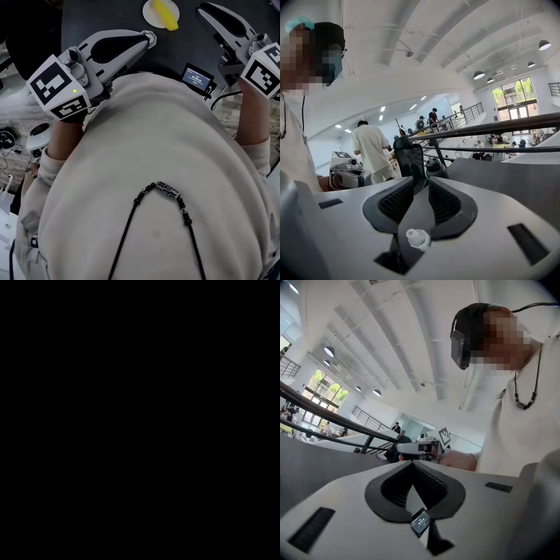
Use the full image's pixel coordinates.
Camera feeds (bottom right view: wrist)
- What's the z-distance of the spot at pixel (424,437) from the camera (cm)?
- Roughly 30.7 cm
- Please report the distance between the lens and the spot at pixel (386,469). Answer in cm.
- Roughly 7.5 cm
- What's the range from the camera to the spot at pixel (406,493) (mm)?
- Roughly 82 mm
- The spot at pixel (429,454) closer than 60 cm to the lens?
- Yes
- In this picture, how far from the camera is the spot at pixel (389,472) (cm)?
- Roughly 7.0 cm
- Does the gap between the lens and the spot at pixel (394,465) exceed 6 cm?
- Yes
